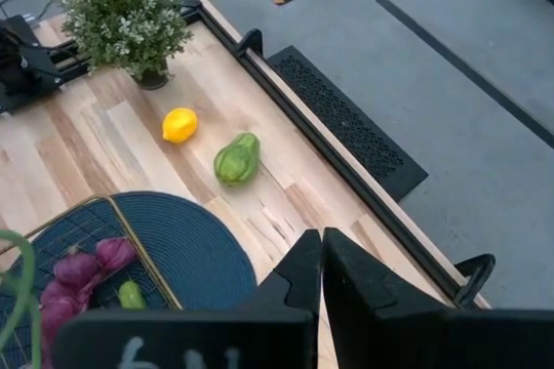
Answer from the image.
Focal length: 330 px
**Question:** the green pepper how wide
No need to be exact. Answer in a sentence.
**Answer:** In reality, the green pepper is 7 centimeters wide.

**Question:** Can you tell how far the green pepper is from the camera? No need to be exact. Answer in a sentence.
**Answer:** The green pepper sits 54 centimeters from the camera.

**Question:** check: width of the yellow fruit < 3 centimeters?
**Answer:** No

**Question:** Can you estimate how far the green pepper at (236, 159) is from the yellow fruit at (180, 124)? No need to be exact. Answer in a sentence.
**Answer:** The actual distance between the yellow fruit and the green pepper is close to 13 centimeters.

